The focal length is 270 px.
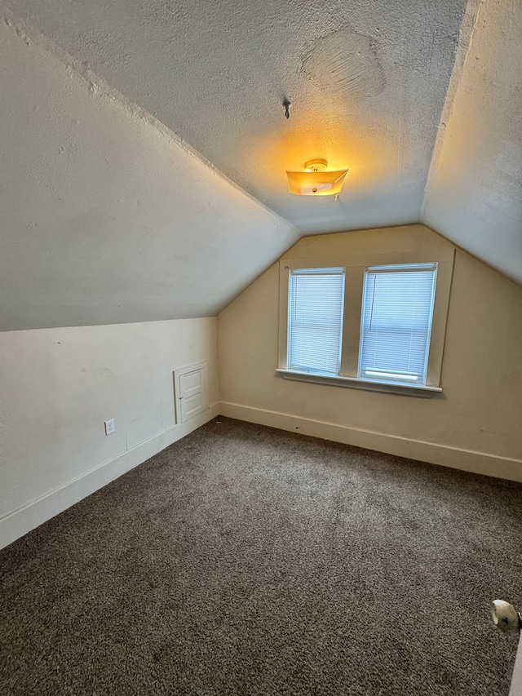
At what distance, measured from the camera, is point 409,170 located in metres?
1.46

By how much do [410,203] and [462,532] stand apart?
2.20 meters

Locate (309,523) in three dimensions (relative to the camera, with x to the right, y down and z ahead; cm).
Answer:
(32, 117, 183)

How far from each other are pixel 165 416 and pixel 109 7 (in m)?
2.62

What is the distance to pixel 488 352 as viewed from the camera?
222 centimetres

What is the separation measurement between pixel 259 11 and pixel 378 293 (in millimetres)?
2170

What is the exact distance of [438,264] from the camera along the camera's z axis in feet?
7.49

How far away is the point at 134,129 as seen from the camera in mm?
1062

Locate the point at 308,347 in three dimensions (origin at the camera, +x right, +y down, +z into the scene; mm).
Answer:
(511, -9, 2939)

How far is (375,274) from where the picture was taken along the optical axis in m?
2.53

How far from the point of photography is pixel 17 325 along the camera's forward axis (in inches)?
63.7

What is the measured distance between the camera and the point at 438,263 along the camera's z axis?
228 cm

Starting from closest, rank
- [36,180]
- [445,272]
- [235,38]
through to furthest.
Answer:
1. [235,38]
2. [36,180]
3. [445,272]

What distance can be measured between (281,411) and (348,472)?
3.25ft

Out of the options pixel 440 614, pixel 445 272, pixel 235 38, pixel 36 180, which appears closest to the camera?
pixel 235 38

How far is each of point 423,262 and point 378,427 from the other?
156 centimetres

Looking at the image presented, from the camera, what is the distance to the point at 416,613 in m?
1.29

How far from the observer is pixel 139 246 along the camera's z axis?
165 cm

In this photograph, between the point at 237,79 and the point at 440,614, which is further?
the point at 440,614

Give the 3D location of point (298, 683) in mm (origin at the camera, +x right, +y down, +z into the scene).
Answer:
(145, 1284, 1052)

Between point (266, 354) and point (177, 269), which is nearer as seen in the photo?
point (177, 269)

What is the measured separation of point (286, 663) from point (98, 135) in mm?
2175

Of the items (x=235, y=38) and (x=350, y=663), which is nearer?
(x=235, y=38)
